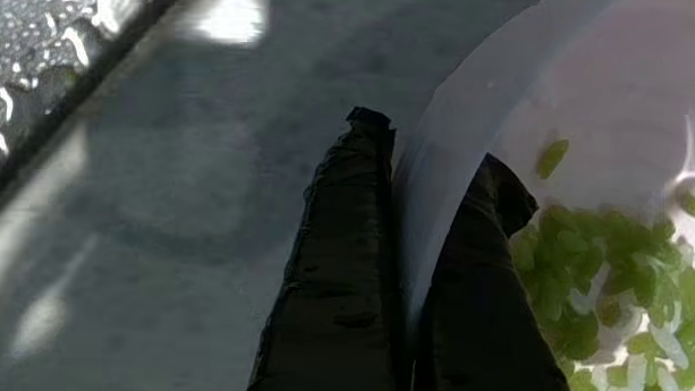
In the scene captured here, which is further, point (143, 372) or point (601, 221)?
point (143, 372)

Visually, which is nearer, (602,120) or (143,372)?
(602,120)

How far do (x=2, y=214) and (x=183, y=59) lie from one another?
55 millimetres

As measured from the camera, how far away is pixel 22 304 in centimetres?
17.2

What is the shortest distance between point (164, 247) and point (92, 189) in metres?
0.02

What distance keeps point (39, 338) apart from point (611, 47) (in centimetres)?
14.3

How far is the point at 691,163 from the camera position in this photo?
154mm

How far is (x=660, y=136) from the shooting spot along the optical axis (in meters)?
0.15

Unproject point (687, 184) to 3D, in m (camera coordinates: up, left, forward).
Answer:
(0.002, -0.070, 0.155)

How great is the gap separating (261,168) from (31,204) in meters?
0.05

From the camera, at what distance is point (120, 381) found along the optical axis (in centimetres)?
18.0

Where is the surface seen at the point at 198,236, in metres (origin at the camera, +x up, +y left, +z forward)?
(-0.010, 0.035, 0.170)

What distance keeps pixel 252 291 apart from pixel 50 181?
5.2 centimetres

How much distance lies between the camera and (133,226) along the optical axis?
16.9cm

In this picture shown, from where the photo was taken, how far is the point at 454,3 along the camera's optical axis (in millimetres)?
160

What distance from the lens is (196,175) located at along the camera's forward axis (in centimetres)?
16.6

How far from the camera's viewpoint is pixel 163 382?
0.18 meters

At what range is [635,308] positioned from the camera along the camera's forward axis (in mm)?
154

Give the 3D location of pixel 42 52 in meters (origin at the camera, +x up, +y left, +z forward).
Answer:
(0.031, 0.065, 0.156)

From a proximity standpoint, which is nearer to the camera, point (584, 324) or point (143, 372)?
point (584, 324)
